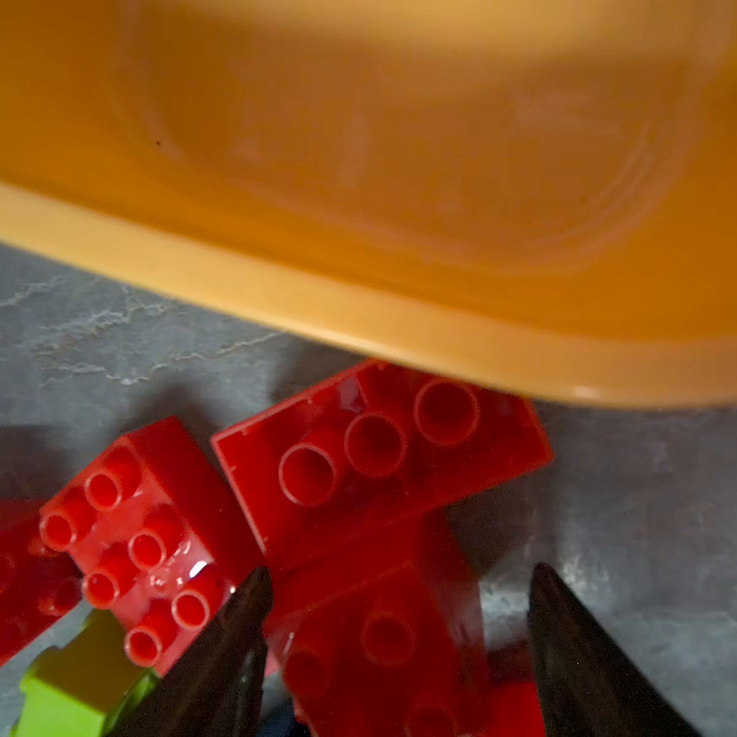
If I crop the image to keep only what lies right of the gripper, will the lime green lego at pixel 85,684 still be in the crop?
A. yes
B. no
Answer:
B.
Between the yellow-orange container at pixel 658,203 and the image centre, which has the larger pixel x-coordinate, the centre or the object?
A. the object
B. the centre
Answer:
A.
